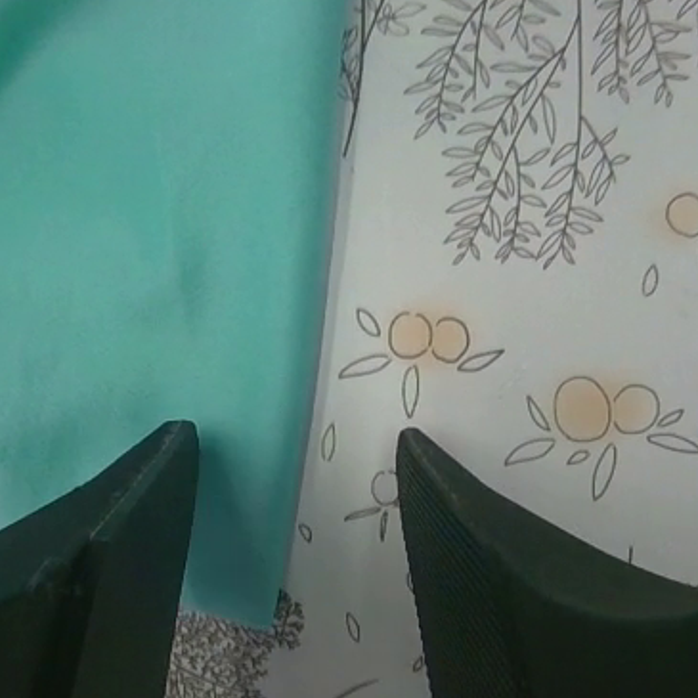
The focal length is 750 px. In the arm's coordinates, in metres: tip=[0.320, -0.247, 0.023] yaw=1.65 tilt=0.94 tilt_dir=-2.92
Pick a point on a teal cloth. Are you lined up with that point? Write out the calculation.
Teal cloth: at (18, 121)
Spot straight below the gripper: (297, 438)
Gap right in the picture ≈ -0.063 m
Gap up in the picture ≈ 0.069 m
Picture right, in the arm's axes = (cos(yaw), sin(yaw)) = (cos(1.65), sin(1.65)) = (-0.079, 0.997)
Picture up, in the arm's axes = (-sin(yaw), cos(yaw)) = (-0.997, -0.079)
Move = gap right * picture right + gap up * picture up = -0.063 * (-0.079, 0.997) + 0.069 * (-0.997, -0.079) = (-0.064, -0.068) m
Target = tip + move = (0.320, -0.247) + (-0.064, -0.068) = (0.256, -0.315) m
Distance to move = sqrt((-0.064)^2 + (-0.068)^2) = 0.093 m
Lined up (within 0.02 m)? 0.093 >= 0.02, so no
